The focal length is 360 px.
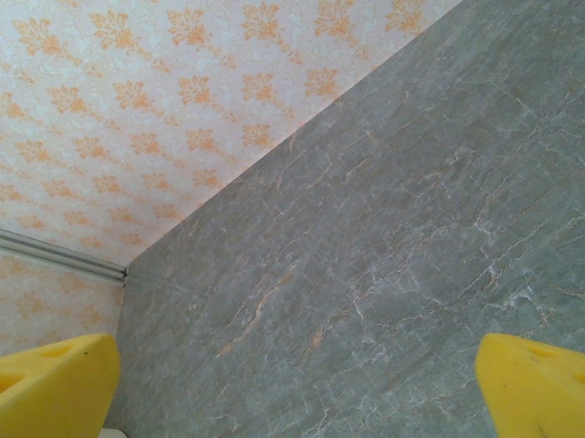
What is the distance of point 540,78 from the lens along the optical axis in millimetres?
340

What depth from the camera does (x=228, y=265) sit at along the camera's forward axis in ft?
1.889

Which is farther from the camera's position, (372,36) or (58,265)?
(58,265)

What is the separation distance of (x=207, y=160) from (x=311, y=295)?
13.36 inches

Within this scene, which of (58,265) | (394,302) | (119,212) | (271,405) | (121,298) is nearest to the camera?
(394,302)

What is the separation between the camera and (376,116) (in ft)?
1.560

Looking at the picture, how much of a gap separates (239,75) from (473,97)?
313mm

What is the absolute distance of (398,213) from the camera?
39.1cm

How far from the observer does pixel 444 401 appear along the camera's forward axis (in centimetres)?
28.9

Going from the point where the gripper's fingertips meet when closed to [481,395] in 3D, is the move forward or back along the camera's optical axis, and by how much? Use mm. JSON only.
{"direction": "forward", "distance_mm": 180}

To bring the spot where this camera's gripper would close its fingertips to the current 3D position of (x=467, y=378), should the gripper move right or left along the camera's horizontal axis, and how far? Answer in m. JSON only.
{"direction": "right", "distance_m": 0.137}

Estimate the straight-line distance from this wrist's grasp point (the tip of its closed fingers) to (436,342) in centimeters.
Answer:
26.1

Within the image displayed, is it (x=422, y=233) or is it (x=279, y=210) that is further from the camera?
(x=279, y=210)

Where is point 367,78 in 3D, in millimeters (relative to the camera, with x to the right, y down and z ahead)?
(105, -202, 521)

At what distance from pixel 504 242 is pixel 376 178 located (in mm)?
167

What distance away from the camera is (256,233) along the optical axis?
55.8 centimetres

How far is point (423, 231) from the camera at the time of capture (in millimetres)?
362

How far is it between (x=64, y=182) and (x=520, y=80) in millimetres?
728

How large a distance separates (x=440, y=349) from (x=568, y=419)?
26.6 centimetres

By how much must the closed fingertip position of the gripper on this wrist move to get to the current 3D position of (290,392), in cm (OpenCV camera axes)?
(-0.7, 16.2, 30.3)

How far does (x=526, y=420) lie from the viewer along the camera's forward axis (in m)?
0.075

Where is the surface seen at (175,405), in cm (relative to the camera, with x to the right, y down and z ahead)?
(-17.9, 28.3, 52.7)

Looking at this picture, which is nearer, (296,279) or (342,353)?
(342,353)

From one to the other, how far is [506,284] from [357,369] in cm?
15.9

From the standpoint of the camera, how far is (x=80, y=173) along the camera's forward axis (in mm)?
646

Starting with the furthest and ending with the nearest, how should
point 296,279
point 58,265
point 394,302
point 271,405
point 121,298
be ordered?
point 121,298 → point 58,265 → point 296,279 → point 271,405 → point 394,302

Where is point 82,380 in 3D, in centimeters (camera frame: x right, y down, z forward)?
(-4.8, 3.7, 7.9)
